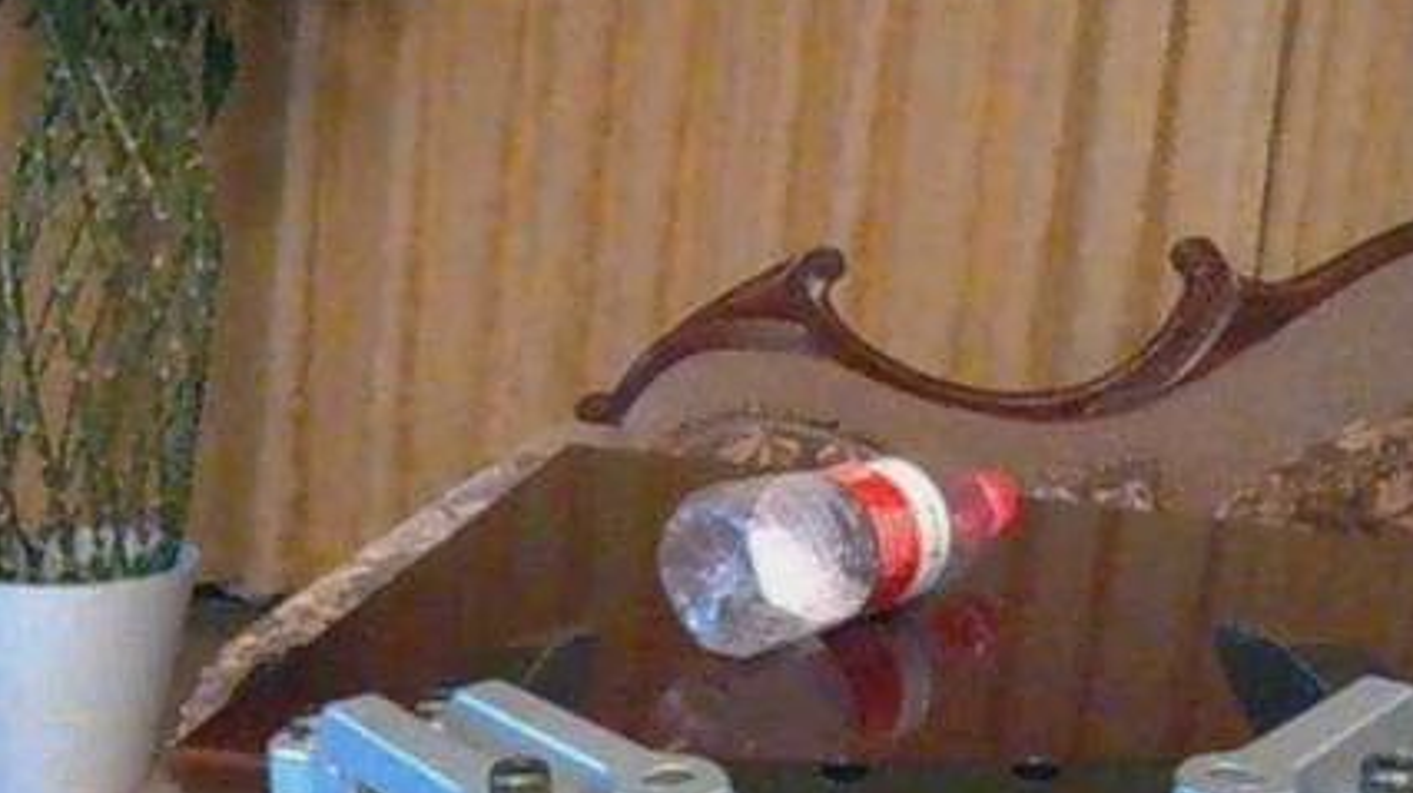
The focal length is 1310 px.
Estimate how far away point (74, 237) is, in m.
1.80
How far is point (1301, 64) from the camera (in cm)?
242.0
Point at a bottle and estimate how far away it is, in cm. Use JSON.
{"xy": [777, 559], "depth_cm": 48.1}
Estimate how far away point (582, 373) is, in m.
2.48
